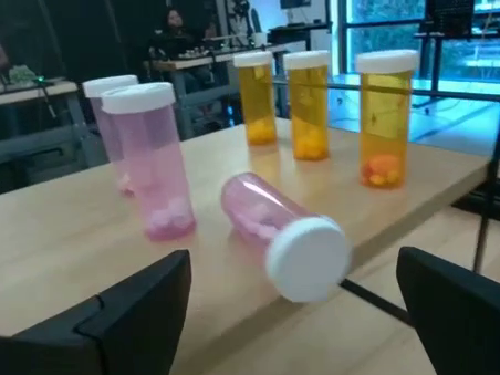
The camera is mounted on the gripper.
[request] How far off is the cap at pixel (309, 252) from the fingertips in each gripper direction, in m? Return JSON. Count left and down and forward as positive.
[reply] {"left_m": -0.004, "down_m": -0.005, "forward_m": -0.001}
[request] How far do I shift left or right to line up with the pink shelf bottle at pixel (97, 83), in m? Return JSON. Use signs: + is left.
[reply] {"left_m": 0.093}
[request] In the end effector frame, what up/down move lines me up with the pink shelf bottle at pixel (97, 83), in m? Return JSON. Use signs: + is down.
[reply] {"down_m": -0.050}
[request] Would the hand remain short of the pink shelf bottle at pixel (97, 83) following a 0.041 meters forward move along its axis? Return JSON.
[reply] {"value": true}
